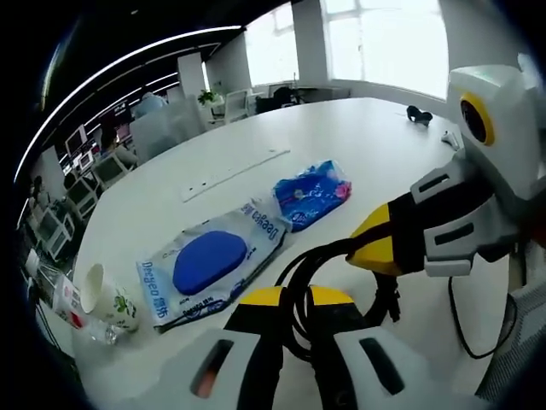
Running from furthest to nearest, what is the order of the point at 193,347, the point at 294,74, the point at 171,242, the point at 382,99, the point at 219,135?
the point at 294,74 > the point at 382,99 > the point at 219,135 > the point at 171,242 > the point at 193,347

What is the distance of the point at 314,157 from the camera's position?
413 mm

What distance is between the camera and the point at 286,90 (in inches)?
81.80

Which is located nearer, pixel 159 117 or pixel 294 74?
pixel 159 117

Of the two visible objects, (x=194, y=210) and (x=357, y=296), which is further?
(x=194, y=210)

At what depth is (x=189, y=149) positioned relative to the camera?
0.63 m

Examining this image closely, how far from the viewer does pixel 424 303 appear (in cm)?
14.0

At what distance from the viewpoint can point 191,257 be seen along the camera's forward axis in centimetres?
20.7

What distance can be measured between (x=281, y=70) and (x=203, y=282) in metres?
3.83

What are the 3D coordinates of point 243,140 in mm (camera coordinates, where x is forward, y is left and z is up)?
(576, 159, 242)

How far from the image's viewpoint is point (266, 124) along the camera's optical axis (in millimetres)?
710

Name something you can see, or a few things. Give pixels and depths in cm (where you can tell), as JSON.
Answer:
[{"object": "small blue packet", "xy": [311, 191], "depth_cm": 28.6}, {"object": "white table", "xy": [368, 145], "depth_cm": 45.3}, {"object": "plastic bottle", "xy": [61, 300]}, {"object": "blue oval lid", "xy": [209, 264], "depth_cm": 20.0}, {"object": "coiled black cable", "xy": [318, 251]}, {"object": "paper cup", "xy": [106, 300]}]

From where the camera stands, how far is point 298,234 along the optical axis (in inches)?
9.57

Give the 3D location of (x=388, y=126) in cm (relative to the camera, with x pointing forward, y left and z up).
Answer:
(60.0, -40.1, 34.2)

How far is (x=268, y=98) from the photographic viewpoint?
7.173 feet

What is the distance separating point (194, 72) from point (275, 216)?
5.72 m

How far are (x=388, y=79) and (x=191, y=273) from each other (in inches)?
103.39

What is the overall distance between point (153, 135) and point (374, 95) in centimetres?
245.1
